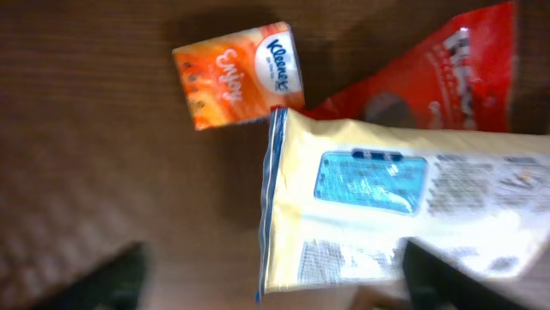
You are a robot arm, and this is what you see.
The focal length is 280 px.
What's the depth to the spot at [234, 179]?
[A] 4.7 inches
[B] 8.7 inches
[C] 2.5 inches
[B] 8.7 inches
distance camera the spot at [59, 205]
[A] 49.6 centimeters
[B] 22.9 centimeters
[B] 22.9 centimeters
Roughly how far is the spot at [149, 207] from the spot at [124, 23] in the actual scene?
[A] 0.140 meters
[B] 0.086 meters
[A] 0.140 meters
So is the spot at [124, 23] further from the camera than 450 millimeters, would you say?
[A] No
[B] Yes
[A] No
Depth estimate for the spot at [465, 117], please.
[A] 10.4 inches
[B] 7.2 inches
[B] 7.2 inches
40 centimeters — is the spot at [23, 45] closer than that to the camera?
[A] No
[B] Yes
[B] Yes
